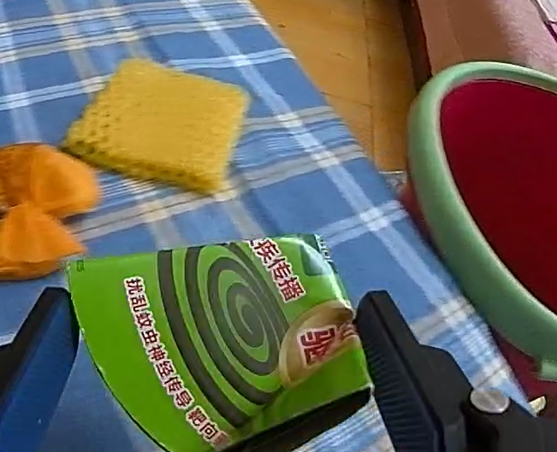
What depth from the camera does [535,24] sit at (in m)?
0.83

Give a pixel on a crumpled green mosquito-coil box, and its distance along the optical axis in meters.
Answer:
(229,349), 0.110 meters

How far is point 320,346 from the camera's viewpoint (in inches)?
4.46

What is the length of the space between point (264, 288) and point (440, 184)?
0.601 feet

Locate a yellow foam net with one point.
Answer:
(161, 136)

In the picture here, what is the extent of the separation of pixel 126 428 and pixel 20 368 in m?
0.12

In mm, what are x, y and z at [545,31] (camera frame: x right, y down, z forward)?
(494, -333, 818)

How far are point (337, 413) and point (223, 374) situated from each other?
27 mm

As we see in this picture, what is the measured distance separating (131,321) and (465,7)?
1.16m

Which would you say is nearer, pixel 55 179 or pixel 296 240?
pixel 296 240

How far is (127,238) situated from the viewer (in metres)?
0.24

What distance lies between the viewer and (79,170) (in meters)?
0.23

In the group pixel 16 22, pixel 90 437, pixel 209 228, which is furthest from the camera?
pixel 16 22

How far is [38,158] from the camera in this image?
21.7 centimetres

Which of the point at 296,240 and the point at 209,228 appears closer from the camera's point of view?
the point at 296,240

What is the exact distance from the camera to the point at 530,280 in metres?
0.48

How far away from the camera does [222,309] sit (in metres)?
0.12

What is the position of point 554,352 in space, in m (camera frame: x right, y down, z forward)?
(0.149, 0.071, 0.251)

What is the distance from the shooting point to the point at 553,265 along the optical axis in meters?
0.46
